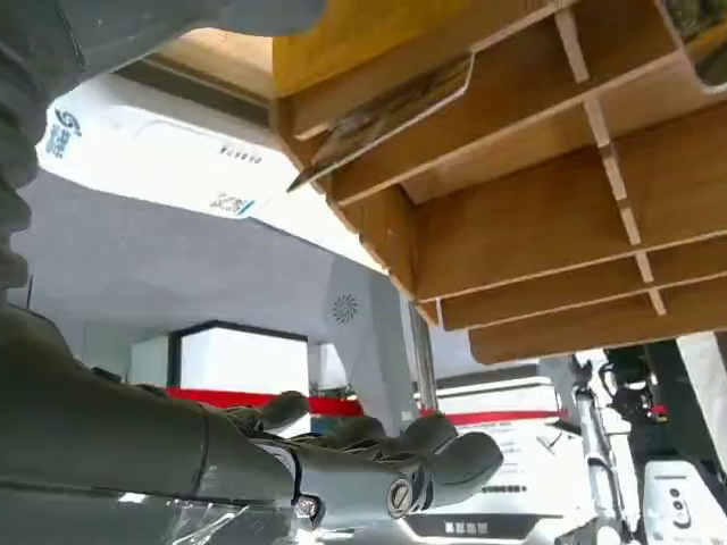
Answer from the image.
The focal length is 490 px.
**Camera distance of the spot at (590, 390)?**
2.04 metres

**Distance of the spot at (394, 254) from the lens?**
0.23 metres

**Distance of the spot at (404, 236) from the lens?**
0.24 metres

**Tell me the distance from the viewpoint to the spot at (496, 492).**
7.80 metres

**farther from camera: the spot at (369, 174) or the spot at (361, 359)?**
the spot at (361, 359)

